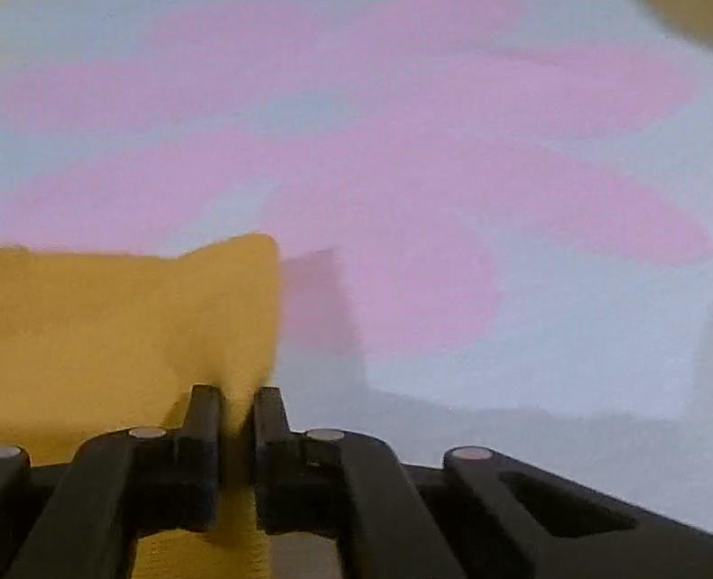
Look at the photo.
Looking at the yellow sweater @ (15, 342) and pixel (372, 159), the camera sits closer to the yellow sweater @ (15, 342).
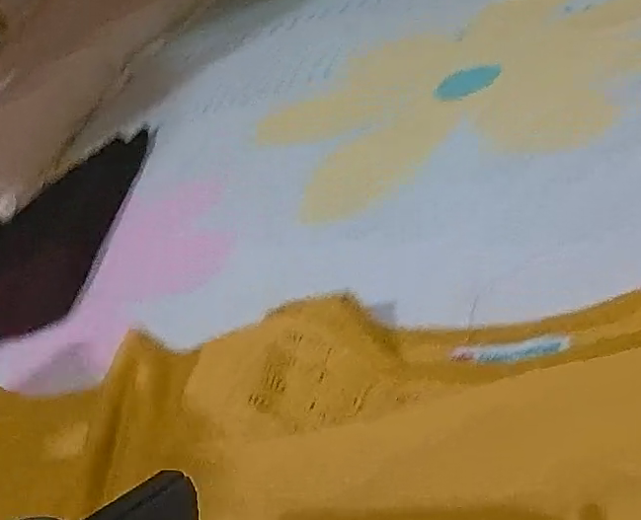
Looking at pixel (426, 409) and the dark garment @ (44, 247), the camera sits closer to pixel (426, 409).
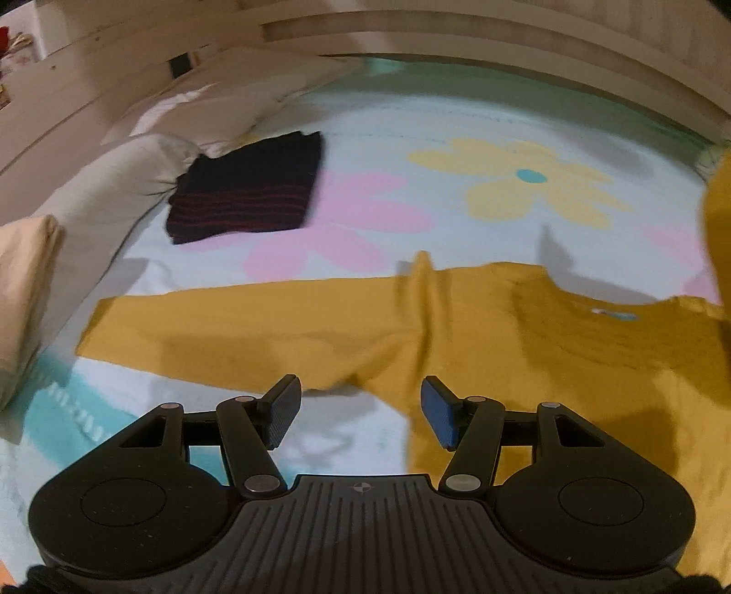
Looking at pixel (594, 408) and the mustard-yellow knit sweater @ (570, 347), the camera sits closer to pixel (594, 408).
